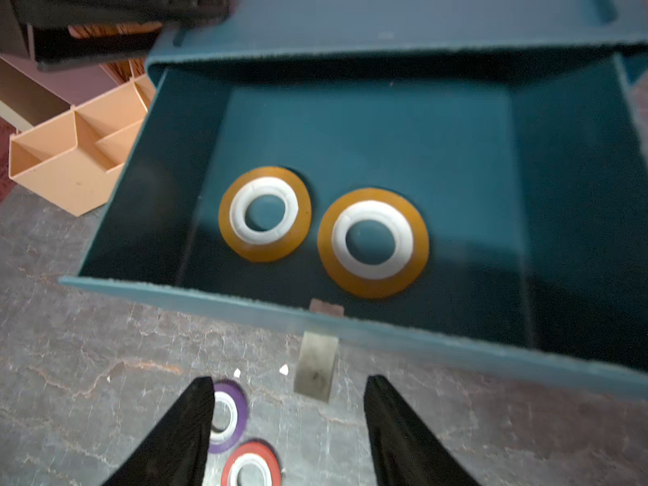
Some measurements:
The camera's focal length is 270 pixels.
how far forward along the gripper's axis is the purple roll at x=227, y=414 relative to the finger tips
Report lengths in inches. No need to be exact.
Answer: ~4 inches
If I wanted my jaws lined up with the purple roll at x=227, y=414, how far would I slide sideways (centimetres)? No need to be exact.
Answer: 6 centimetres to the left
